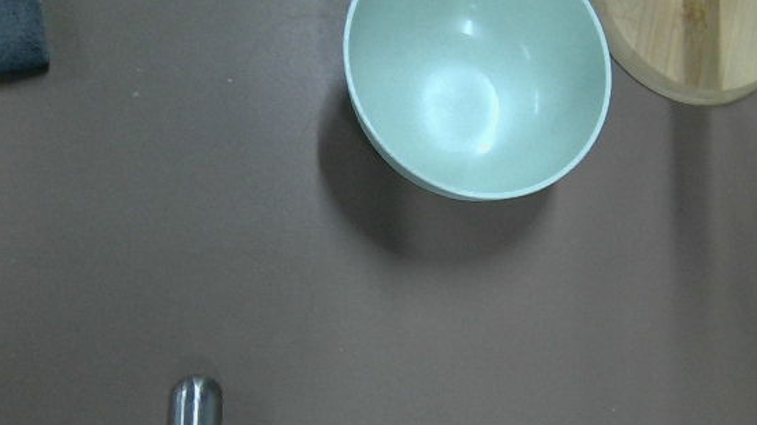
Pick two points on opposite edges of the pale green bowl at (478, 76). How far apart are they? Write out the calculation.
True size ≈ 13.0 cm
Opposite edges: (348, 88), (609, 88)
Size in pixels = 609 − 348 = 261 px
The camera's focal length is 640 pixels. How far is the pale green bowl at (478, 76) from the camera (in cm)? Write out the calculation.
Depth = focal length × true size / size in pixels = 640 × 13.0 / 261 = 31.9 cm
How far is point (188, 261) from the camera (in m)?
0.320
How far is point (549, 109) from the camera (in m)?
0.341
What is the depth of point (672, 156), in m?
0.386
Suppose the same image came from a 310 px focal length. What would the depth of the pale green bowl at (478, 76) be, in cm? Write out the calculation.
Depth = focal length × true size / size in pixels = 310 × 13.0 / 261 = 15.4 cm
